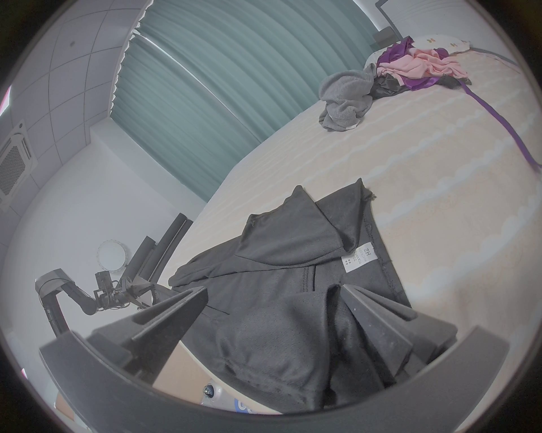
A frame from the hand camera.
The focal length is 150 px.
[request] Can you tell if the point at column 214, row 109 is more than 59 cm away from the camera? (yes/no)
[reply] Yes
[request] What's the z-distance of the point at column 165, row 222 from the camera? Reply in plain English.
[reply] Its depth is about 205 cm.
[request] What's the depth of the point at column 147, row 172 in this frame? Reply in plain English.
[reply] Its depth is about 190 cm.
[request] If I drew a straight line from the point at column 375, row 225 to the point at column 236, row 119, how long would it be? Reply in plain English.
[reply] About 179 cm, straight-line.
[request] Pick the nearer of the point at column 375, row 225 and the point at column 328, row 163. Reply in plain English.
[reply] It's the point at column 375, row 225.
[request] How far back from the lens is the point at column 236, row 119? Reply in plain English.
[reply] 145 cm, roughly.
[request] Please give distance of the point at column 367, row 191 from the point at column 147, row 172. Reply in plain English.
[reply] The distance is about 284 cm.
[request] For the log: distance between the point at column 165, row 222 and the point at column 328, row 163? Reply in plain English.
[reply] I'd say 255 cm.
